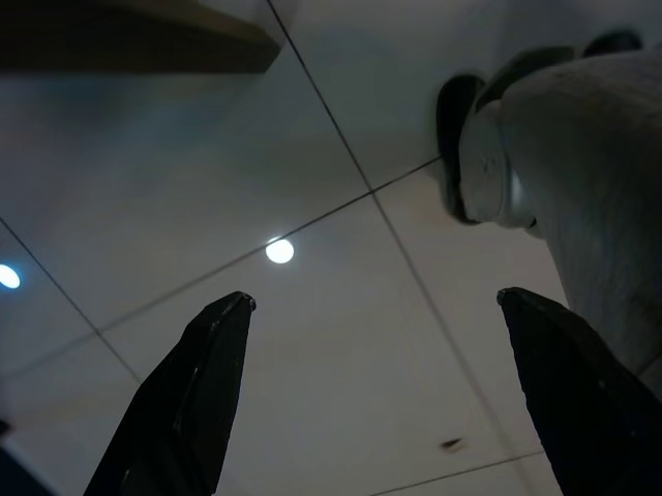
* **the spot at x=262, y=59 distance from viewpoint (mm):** 479
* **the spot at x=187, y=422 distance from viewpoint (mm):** 69
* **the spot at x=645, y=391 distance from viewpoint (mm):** 70
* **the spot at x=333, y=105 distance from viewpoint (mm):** 545
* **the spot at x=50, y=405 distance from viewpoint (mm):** 789
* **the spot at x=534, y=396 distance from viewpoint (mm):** 92
